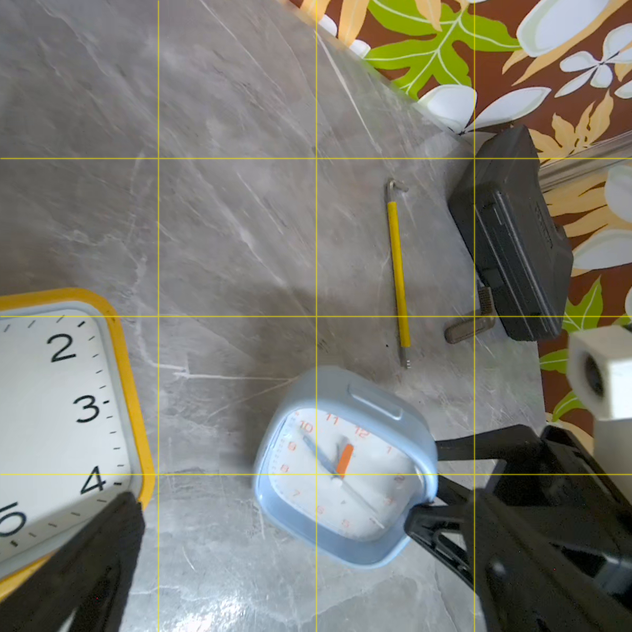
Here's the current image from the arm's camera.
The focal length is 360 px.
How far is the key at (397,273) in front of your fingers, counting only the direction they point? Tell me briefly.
Looks like 27.5 cm.
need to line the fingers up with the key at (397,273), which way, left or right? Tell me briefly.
Right, no doubt.
